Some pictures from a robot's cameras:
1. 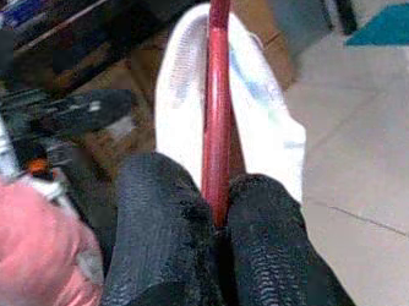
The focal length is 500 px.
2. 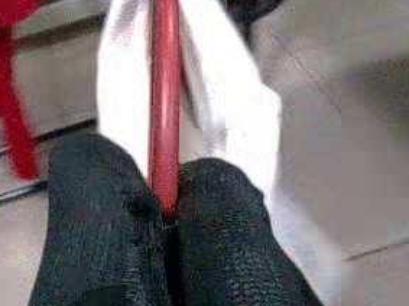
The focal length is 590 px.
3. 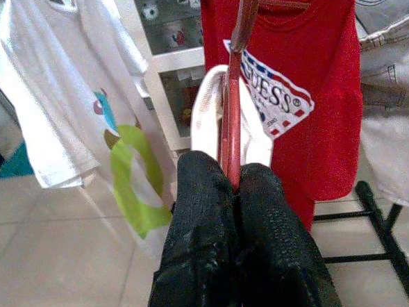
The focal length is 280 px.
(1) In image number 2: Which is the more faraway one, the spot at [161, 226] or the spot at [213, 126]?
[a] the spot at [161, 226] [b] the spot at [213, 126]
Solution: [b]
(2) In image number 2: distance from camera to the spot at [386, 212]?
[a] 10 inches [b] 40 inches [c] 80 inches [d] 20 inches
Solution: [b]
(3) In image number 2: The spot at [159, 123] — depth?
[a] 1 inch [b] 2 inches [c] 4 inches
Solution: [c]
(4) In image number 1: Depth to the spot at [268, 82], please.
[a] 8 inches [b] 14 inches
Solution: [a]
